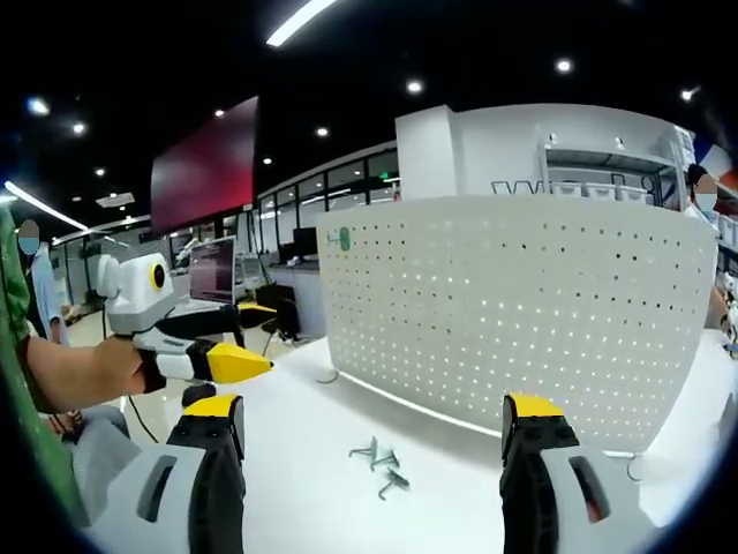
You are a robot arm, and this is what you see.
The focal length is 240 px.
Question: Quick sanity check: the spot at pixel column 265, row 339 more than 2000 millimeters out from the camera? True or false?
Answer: True

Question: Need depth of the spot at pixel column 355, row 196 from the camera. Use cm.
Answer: 415.3 centimeters

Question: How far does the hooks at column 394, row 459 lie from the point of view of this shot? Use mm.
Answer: 297 millimeters

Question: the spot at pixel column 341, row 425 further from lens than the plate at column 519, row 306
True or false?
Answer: True

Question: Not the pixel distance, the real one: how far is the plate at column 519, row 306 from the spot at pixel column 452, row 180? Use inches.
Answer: 96.3 inches

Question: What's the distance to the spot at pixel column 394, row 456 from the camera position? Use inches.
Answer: 11.6 inches

